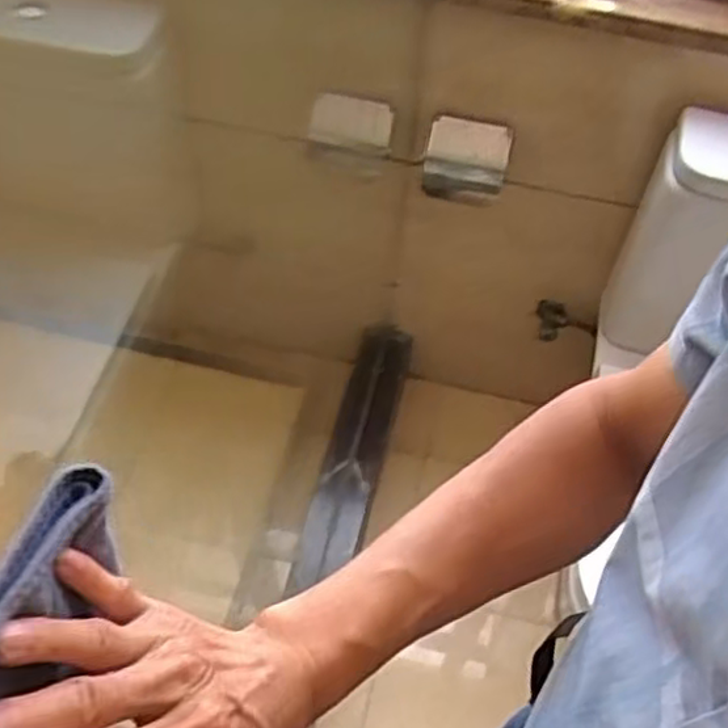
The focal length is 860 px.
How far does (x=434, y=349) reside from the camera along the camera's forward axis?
5.791 ft

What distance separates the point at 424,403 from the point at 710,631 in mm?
1481

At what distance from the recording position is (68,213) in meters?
1.651

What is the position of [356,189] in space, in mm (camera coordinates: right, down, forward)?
(-13, -295, 1461)

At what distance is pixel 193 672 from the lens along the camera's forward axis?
35.7 cm

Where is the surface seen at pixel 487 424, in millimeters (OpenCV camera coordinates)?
(261, 128, 1804)

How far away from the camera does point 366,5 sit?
1198mm

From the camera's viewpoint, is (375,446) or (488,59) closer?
(488,59)

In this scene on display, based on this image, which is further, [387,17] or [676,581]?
[387,17]

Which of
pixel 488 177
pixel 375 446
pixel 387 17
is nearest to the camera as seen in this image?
pixel 387 17

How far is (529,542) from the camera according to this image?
0.463 meters

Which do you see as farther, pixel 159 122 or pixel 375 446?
pixel 375 446

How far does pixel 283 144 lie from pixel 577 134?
48.4 centimetres

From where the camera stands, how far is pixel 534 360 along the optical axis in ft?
5.762

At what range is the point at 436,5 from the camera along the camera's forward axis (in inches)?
47.09

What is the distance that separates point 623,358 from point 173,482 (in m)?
0.903

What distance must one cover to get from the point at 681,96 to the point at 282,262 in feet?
2.545

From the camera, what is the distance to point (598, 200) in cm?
142.9

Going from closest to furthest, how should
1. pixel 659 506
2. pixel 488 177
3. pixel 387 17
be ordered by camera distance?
pixel 659 506, pixel 387 17, pixel 488 177

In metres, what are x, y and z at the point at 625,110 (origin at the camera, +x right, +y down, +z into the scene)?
(0.412, -0.398, 1.355)

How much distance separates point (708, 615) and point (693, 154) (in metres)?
0.986

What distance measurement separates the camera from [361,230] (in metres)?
1.570

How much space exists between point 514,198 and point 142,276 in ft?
2.524
